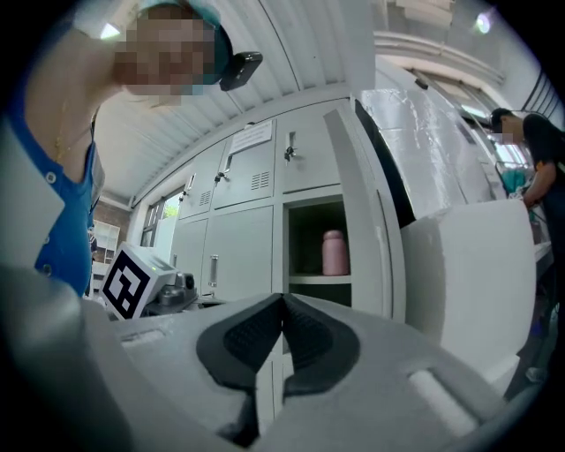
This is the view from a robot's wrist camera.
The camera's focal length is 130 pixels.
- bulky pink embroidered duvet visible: no
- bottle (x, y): column 331, row 251
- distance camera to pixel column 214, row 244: 44.4 centimeters
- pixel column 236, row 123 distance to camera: 133.7 centimeters
